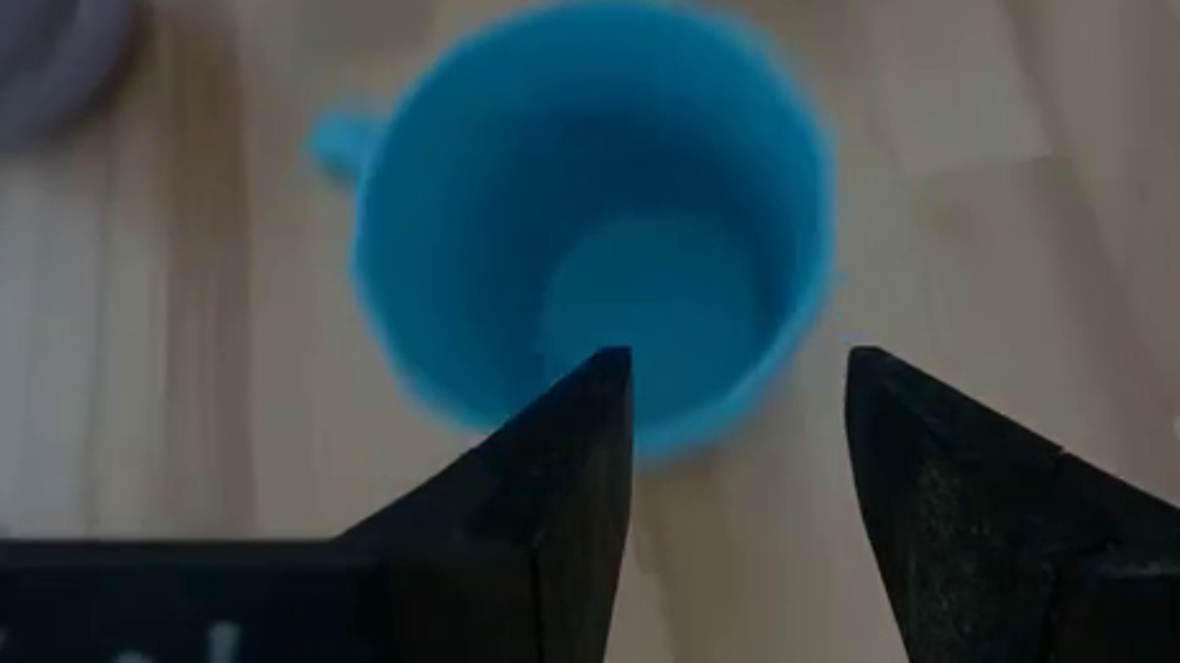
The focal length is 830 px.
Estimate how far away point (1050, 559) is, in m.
0.06
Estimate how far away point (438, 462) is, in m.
0.23
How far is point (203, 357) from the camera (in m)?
0.25
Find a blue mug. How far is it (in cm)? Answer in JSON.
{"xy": [590, 175], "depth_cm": 21.6}
